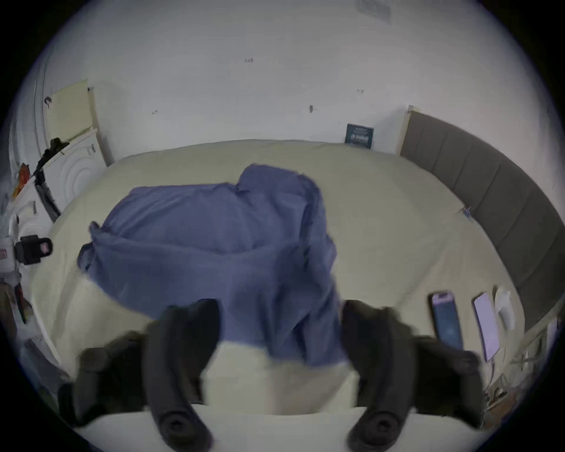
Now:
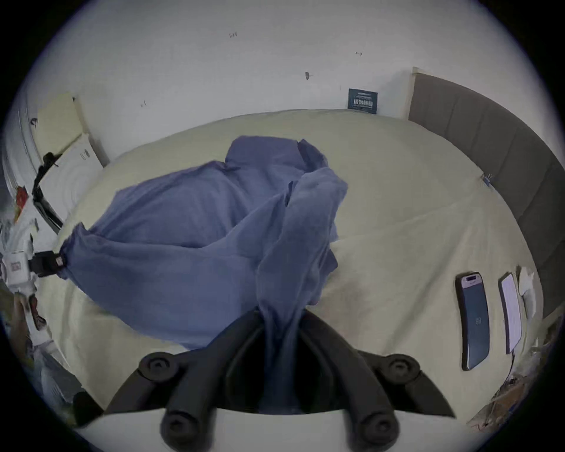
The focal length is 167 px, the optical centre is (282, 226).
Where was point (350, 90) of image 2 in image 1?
[349, 125]
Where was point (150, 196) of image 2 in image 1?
[164, 206]
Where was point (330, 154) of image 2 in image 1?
[326, 185]
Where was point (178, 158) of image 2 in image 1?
[188, 173]
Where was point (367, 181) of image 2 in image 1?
[357, 213]
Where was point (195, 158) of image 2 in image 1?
[205, 176]
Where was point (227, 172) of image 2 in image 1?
[239, 194]
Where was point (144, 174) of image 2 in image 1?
[153, 183]
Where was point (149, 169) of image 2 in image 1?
[159, 179]
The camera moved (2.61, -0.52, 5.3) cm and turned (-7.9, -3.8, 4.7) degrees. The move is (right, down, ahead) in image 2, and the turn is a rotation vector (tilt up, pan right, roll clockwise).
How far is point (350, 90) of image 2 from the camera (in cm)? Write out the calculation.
In image 1: (349, 125)
Lens distortion: too large to triangulate
Depth ≈ 65.5 cm
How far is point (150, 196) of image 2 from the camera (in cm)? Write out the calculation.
In image 1: (164, 206)
Lens distortion: too large to triangulate
Depth ≈ 29.4 cm
